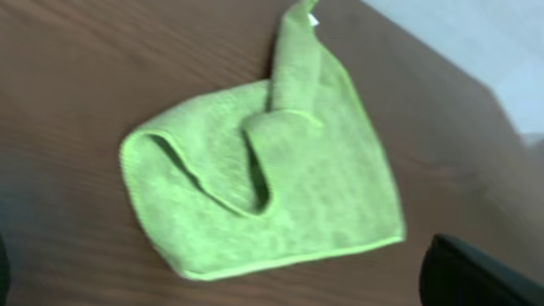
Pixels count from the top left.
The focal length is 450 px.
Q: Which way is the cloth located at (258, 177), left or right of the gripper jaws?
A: Right
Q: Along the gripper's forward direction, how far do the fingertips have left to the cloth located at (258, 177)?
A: Approximately 19.9 cm
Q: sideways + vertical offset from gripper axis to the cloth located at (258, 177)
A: Right 3.5 cm and down 12.7 cm
